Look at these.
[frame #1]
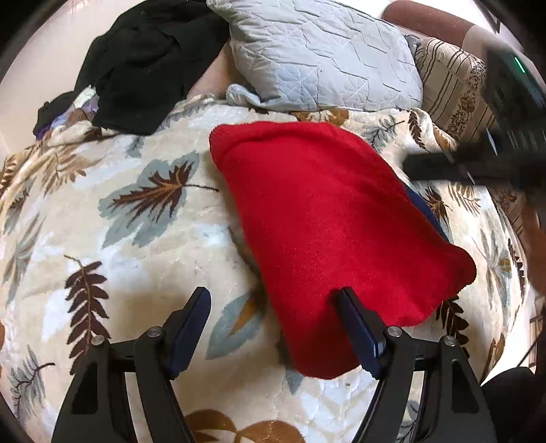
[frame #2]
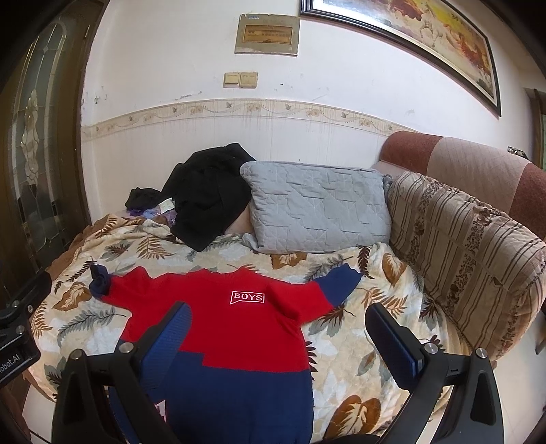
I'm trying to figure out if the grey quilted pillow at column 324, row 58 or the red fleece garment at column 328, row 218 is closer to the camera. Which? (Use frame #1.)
the red fleece garment
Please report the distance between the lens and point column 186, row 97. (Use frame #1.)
about 35cm
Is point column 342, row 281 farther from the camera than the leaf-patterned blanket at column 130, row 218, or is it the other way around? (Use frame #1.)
the leaf-patterned blanket at column 130, row 218
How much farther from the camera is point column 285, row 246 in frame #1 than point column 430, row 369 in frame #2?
8cm
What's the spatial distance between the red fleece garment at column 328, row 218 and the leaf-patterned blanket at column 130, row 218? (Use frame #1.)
about 20cm
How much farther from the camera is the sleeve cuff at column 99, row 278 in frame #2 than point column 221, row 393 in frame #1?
26cm
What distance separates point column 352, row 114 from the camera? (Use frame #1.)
about 34cm
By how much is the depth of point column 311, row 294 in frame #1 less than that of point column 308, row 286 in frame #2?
42cm
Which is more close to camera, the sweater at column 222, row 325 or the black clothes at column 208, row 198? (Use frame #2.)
the sweater
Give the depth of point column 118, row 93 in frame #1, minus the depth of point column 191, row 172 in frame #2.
-58cm
